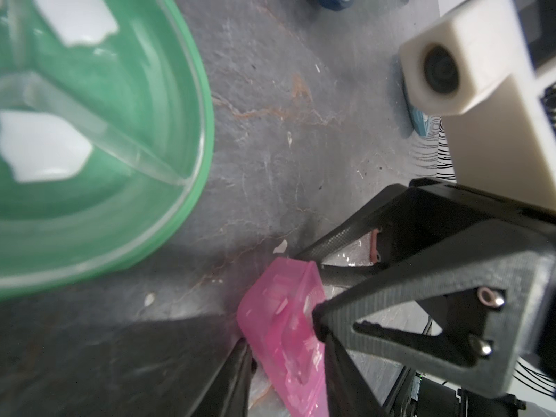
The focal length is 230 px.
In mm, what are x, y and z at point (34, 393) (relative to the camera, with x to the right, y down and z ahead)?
(-57, 40, 56)

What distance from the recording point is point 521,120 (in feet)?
0.26

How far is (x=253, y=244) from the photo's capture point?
108 millimetres

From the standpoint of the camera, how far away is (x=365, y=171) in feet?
0.70

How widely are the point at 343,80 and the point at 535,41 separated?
4.23 inches

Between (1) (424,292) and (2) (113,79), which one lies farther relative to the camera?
(1) (424,292)

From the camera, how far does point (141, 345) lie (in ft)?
0.24

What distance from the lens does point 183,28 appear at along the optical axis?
6.2 centimetres

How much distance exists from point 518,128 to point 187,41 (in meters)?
0.11

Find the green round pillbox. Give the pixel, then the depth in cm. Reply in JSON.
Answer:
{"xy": [63, 144], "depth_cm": 5.2}

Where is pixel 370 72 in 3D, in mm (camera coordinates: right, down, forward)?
(84, -115, 209)

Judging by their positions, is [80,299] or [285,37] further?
[285,37]

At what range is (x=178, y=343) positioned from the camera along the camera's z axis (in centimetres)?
8.3

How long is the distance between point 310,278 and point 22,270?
0.282 ft

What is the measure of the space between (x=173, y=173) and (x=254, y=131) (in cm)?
5.0

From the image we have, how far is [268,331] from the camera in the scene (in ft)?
0.29

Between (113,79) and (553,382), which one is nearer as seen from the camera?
(113,79)

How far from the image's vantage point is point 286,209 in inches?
4.94
